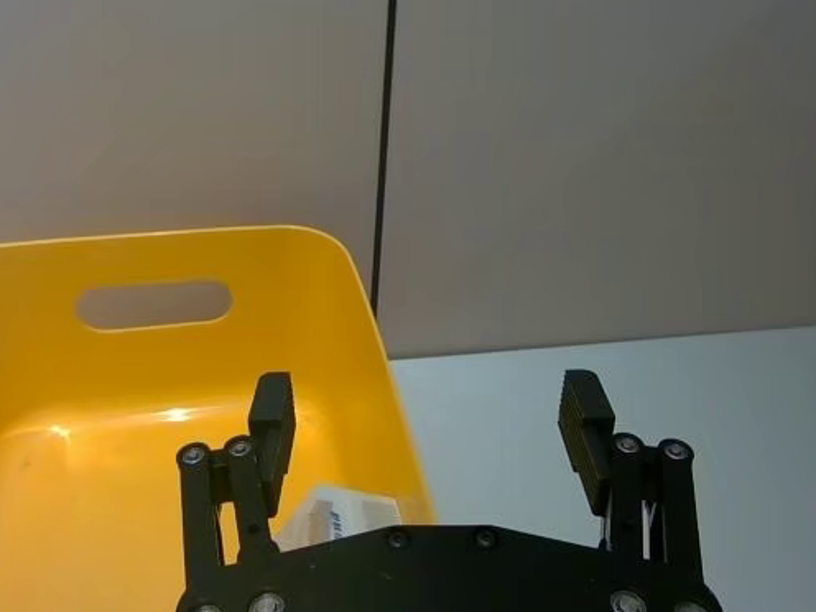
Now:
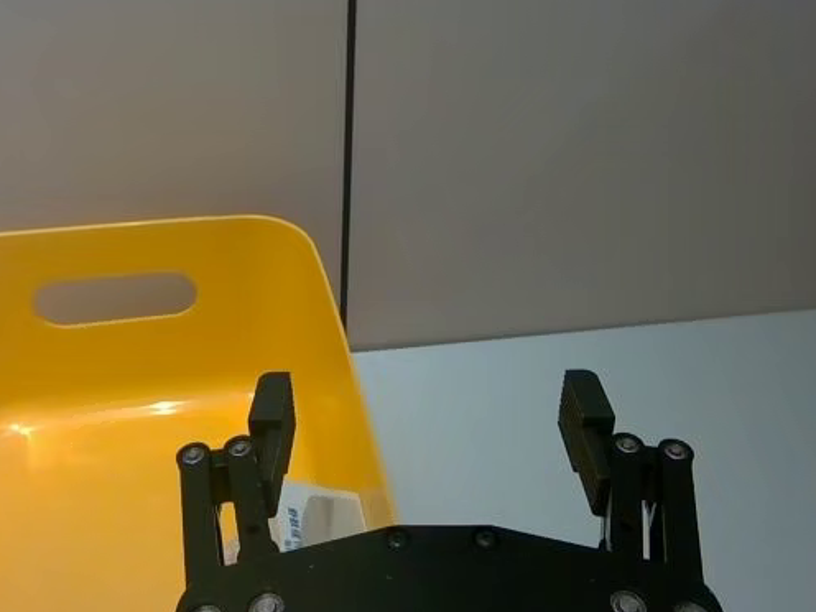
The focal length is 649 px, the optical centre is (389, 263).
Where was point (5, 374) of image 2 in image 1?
[47, 377]
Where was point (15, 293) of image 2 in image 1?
[59, 298]
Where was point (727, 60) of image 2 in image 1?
[758, 76]
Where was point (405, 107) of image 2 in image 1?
[440, 121]
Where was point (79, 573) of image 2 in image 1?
[119, 572]
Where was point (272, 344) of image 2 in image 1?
[304, 351]
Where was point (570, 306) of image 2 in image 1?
[596, 317]
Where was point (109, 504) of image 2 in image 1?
[146, 505]
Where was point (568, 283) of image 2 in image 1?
[595, 295]
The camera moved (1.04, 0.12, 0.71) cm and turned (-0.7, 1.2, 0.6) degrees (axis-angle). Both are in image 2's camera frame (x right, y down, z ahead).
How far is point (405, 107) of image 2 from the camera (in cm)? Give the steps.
In image 1: (440, 121)
Lens distortion: small
With the camera's turn undone = (440, 121) rotated by (0.7, -1.2, -0.6) degrees = (425, 112)
Disparity in x = 425 - 405 = 20 px
Pixels from centre = 425 - 389 = 36 px
Depth = (focal length * move right - pixels from centre * move ahead) / disparity = (649 * 1.04 - 36 * 0.71) / 20 = (674.96 - 25.56) / 20 = 649.4 / 20 = 32.5 cm
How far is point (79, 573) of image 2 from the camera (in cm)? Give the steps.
In image 1: (119, 572)
Lens distortion: small
With the camera's turn undone = (119, 572) rotated by (0.7, -1.2, -0.6) degrees = (108, 568)
Disparity in x = 108 - 79 = 29 px
Pixels from centre = 108 - 389 = -281 px
Depth = (focal length * move right - pixels from centre * move ahead) / disparity = (649 * 1.04 - (-281) * 0.71) / 29 = (674.96 - (-199.51)) / 29 = 874.47 / 29 = 30.2 cm
